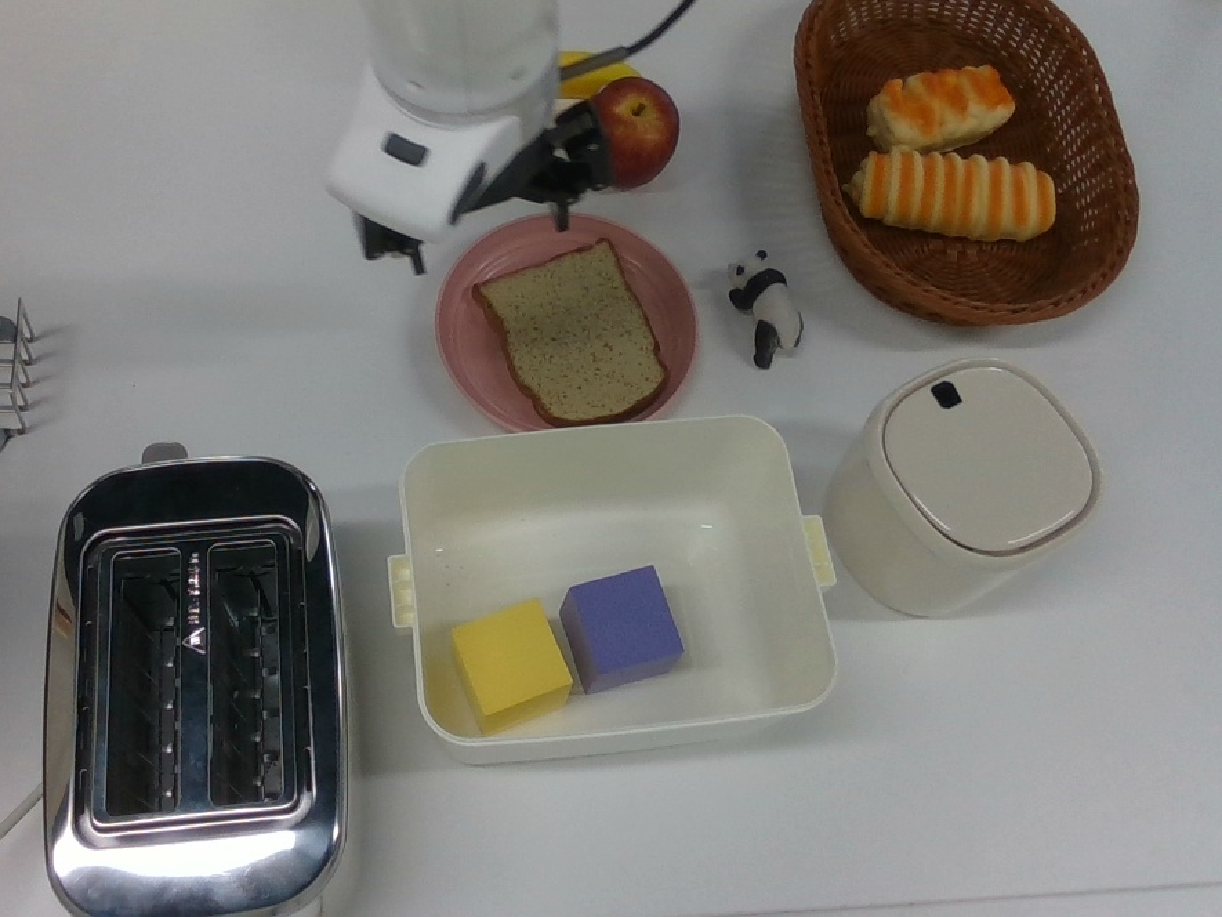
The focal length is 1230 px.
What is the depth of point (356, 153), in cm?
57.1
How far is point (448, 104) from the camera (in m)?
0.548
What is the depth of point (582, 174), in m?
0.723
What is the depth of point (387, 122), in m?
0.568
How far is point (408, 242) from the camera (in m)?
0.718
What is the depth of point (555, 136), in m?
0.678
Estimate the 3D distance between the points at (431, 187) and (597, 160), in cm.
16.4
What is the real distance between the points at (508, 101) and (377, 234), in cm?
16.4
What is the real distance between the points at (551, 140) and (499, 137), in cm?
11.9
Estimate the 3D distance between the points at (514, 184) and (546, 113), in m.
0.056
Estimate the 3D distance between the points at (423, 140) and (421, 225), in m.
0.039
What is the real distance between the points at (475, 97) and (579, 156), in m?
0.154
